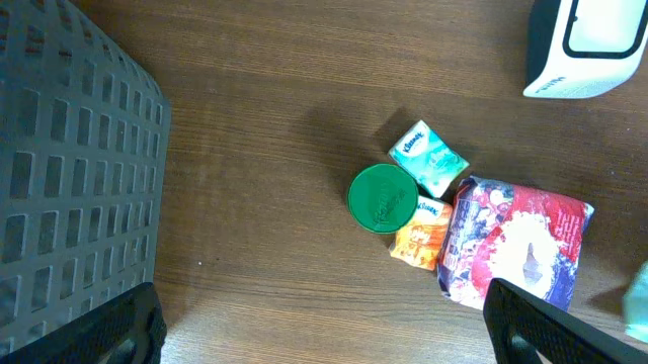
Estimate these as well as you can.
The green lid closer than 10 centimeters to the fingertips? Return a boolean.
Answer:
False
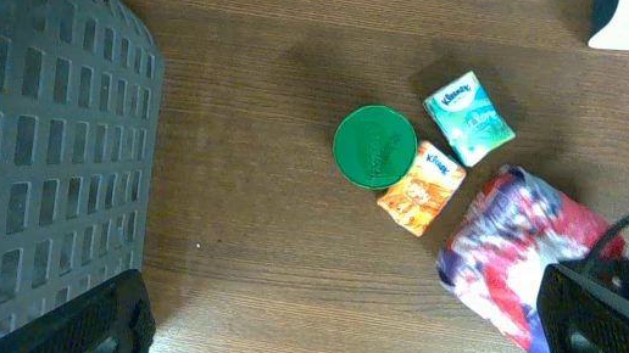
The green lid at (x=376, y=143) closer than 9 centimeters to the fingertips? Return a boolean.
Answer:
False
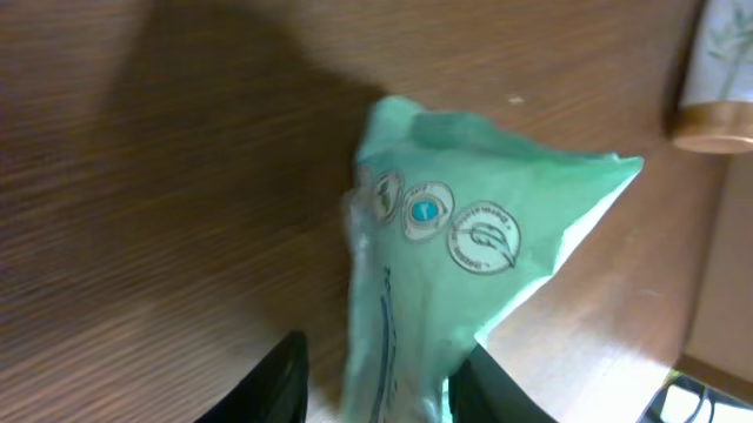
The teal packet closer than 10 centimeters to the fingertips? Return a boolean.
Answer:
True
